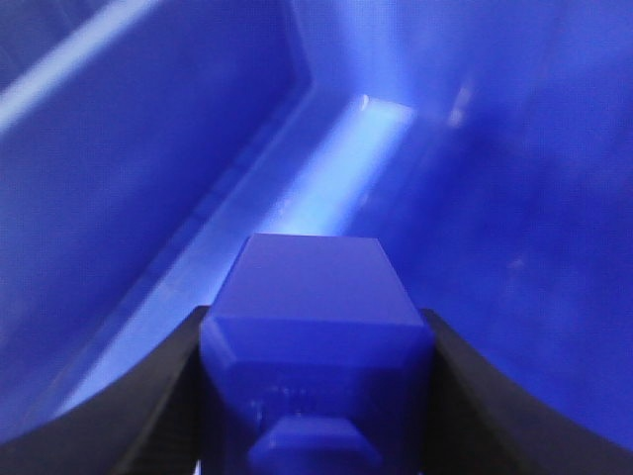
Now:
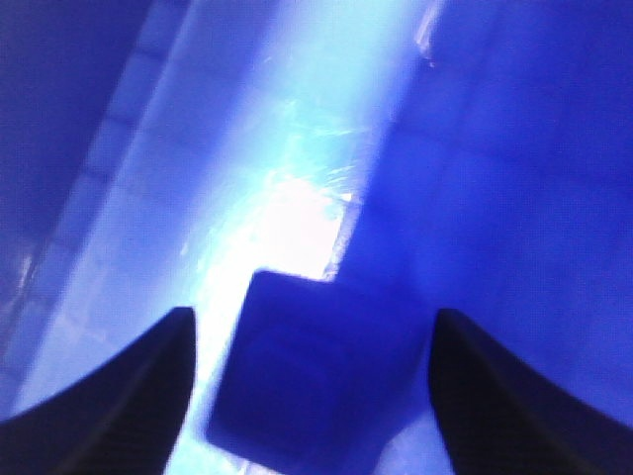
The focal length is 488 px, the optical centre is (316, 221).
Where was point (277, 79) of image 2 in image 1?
[297, 184]
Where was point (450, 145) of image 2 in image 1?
[382, 223]
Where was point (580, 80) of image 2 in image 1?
[444, 201]
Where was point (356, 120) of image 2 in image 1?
[336, 207]
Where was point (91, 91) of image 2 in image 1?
[200, 174]
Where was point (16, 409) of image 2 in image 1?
[110, 340]
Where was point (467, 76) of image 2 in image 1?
[392, 194]
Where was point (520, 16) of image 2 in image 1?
[419, 172]
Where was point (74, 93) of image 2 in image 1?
[194, 172]
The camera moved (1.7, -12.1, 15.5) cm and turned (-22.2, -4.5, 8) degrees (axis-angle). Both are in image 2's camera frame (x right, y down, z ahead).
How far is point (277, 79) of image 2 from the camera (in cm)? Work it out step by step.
Same point in image 1: (297, 184)
Lens distortion: small
Corrected for the turn = (297, 184) rotated by (22.2, 4.5, -8) degrees = (316, -21)
Parallax in y = -21 - 79 = -100 px
Pixels from centre = -21 - 221 = -242 px
Depth = (focal length * move down - pixels from centre * move ahead) / parallax = (488 * (-12.1) - (-242) * 15.5) / (-100) = (-5904.8 - (-3751)) / (-100) = -2153.8 / (-100) = 21.5 cm
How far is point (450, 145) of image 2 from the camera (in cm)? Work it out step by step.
Same point in image 1: (382, 223)
Lens distortion: small
Corrected for the turn = (382, 223) rotated by (22.2, 4.5, -8) degrees = (414, 10)
Parallax in y = 10 - 145 = -135 px
Pixels from centre = 10 - 221 = -211 px
Depth = (focal length * move down - pixels from centre * move ahead) / parallax = (488 * (-12.1) - (-211) * 15.5) / (-135) = (-5904.8 - (-3270.5)) / (-135) = -2634.3 / (-135) = 19.5 cm
